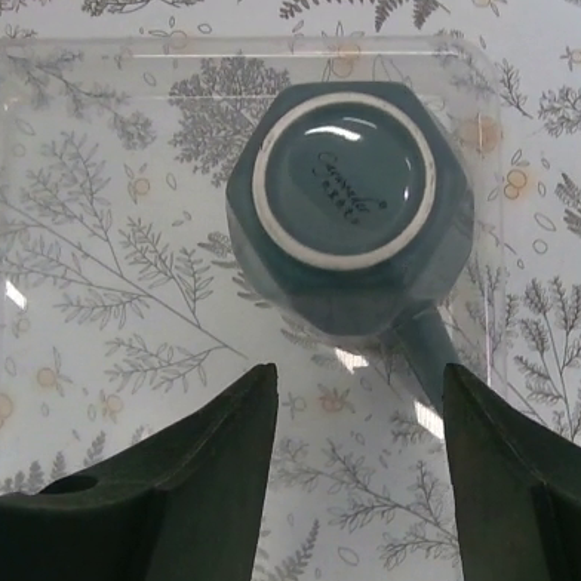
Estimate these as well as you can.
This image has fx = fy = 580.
Were the photo printed and hung upside down on a wall, which of the handle or the dark teal hexagonal mug would be seen nearer the floor?
[a] the dark teal hexagonal mug
[b] the handle
Answer: [a] the dark teal hexagonal mug
If this photo were flipped top to bottom, which half would the handle appear in, left or right?
[a] left
[b] right
Answer: [b] right
